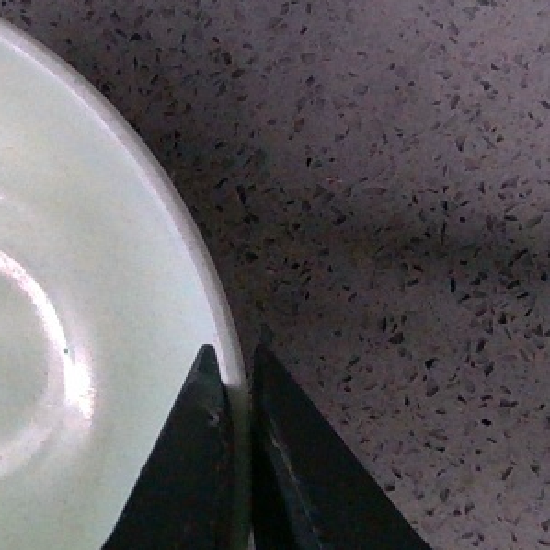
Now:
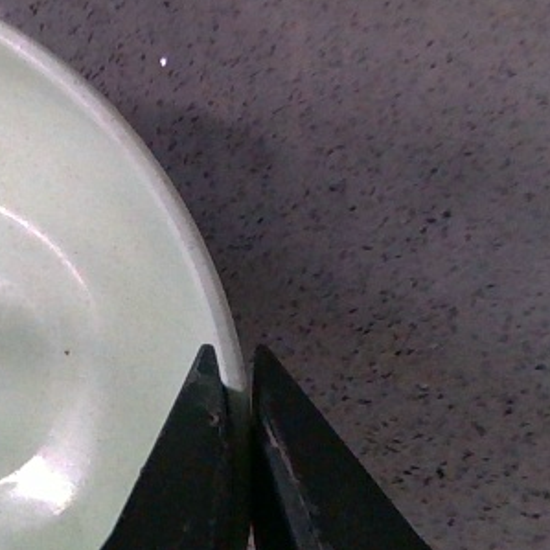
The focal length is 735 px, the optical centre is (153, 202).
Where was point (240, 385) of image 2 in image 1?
on the gripper
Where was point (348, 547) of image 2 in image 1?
on the gripper
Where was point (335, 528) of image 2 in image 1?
on the gripper
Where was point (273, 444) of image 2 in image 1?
on the gripper
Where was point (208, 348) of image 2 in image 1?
on the gripper
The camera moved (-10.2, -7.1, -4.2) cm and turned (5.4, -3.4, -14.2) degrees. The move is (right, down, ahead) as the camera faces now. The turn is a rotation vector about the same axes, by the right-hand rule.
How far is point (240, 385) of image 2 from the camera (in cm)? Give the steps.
In image 1: it moves with the camera, so can't triangulate
Depth ≈ 9.1 cm
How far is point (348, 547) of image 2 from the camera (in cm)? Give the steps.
In image 1: it moves with the camera, so can't triangulate
Depth ≈ 6.6 cm
